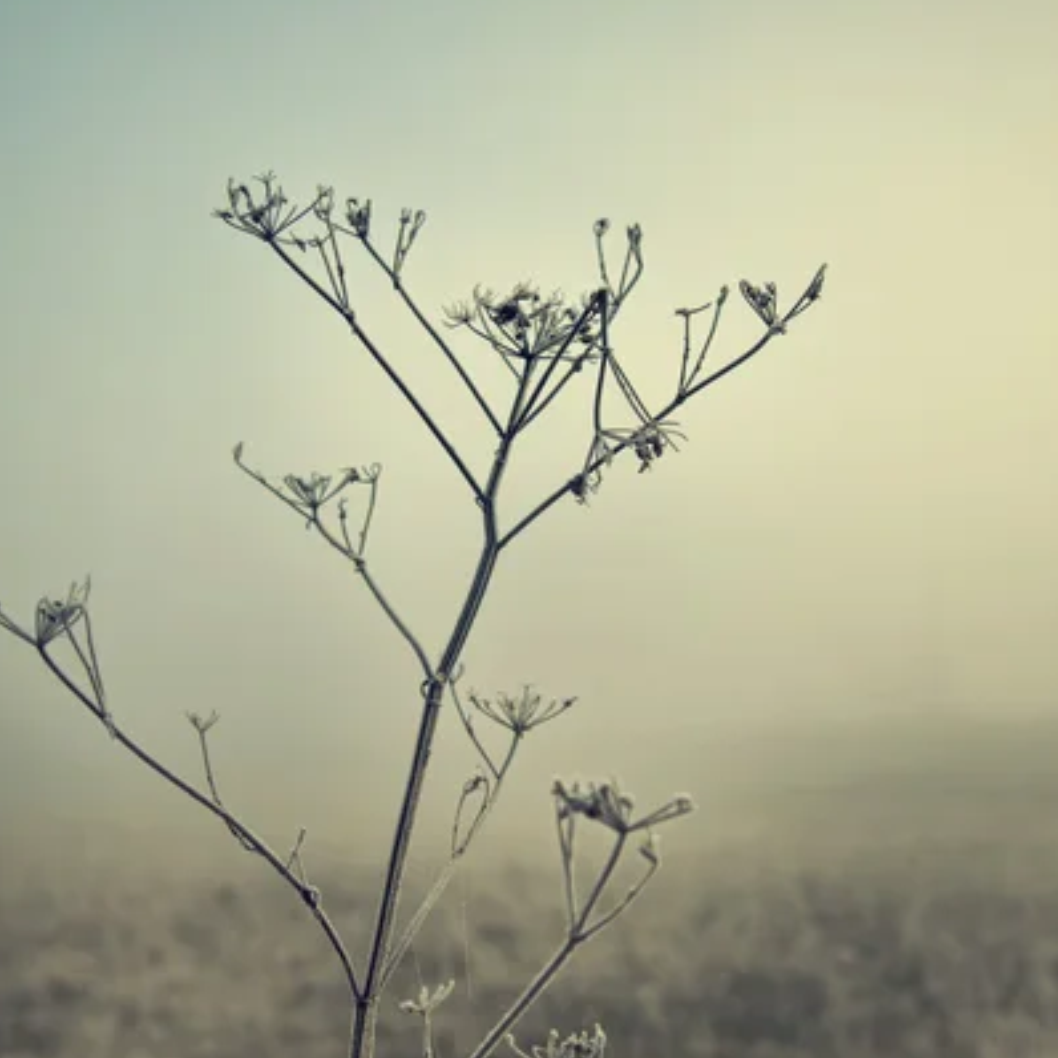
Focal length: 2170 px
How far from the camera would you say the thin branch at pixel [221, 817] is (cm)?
~76.8 centimeters.
